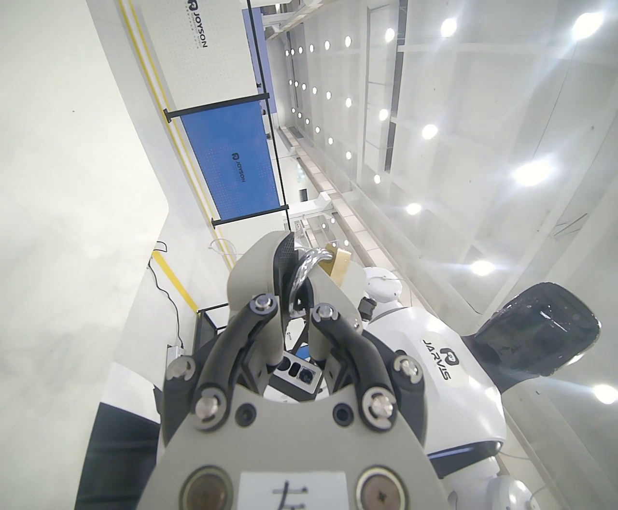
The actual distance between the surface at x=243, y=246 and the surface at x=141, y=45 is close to 2.61 meters.
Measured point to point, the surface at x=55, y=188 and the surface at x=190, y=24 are 2.77 meters apart.
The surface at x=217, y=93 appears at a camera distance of 2.37 meters.
